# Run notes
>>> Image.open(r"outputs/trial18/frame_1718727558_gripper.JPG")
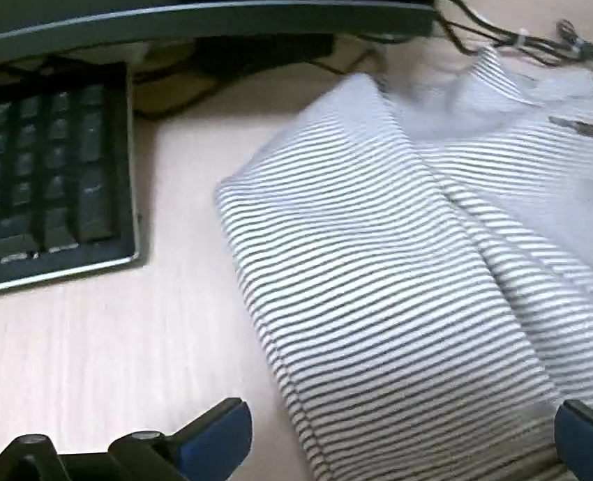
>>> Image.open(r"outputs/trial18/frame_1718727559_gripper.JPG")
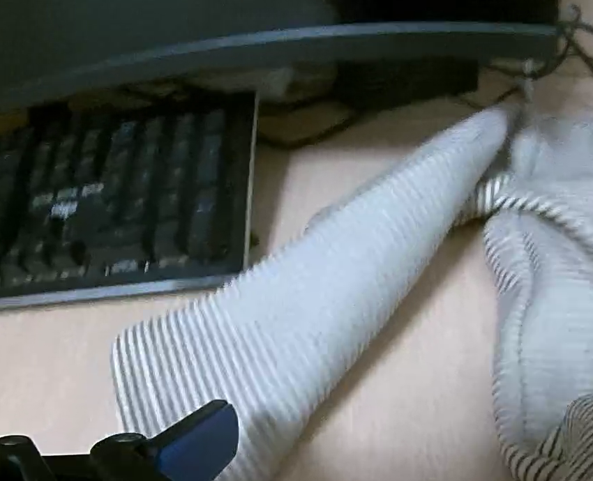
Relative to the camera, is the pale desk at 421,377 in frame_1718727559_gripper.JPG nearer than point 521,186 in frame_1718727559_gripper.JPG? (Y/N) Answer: Y
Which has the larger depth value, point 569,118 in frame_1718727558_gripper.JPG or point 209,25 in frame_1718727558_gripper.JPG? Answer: point 569,118 in frame_1718727558_gripper.JPG
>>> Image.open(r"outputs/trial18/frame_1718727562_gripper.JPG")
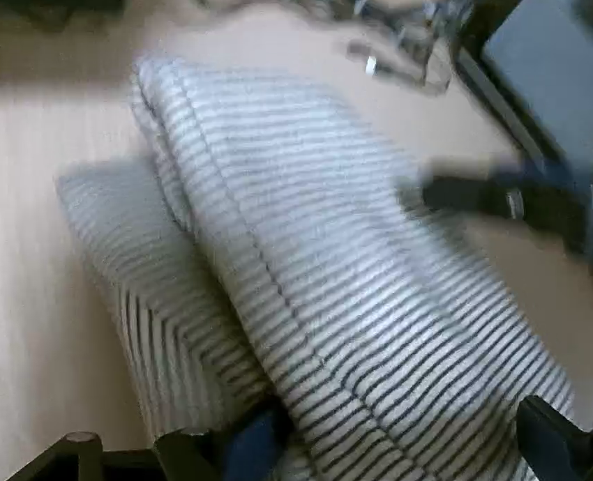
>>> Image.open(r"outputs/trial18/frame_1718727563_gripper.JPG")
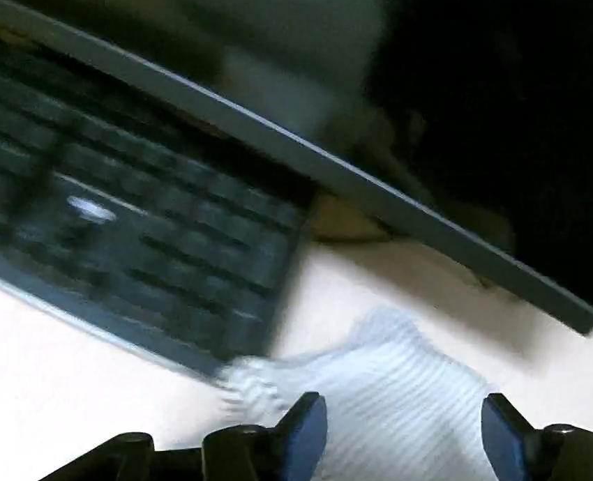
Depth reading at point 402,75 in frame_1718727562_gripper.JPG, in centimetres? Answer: 42.5
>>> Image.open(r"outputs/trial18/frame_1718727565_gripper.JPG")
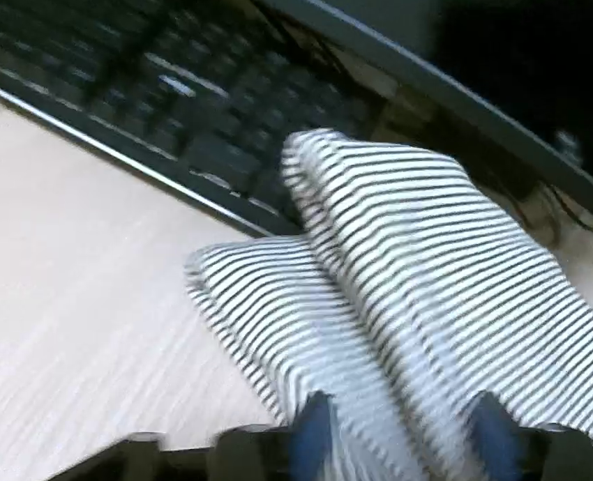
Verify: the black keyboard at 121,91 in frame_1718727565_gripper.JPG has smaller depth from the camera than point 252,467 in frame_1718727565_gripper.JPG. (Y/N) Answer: N
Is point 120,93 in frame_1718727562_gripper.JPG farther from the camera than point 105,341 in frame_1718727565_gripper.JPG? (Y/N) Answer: Y
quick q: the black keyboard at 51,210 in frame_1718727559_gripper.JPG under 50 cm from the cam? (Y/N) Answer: Y
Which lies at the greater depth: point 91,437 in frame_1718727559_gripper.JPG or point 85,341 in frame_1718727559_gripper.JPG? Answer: point 85,341 in frame_1718727559_gripper.JPG
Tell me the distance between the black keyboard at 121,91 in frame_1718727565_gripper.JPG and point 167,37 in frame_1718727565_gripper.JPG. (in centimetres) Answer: 4.7
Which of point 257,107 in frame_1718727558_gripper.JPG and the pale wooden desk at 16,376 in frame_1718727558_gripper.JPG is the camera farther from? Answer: point 257,107 in frame_1718727558_gripper.JPG
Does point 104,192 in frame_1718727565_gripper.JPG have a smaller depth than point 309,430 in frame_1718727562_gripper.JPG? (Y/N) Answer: N
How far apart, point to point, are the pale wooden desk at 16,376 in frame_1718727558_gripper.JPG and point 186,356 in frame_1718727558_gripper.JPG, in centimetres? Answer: 8.1
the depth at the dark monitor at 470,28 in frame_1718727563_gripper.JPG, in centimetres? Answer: 19.5
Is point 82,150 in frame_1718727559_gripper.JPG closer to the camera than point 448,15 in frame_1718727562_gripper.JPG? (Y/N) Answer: Y
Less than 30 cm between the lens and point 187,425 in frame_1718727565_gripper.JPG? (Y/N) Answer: Y
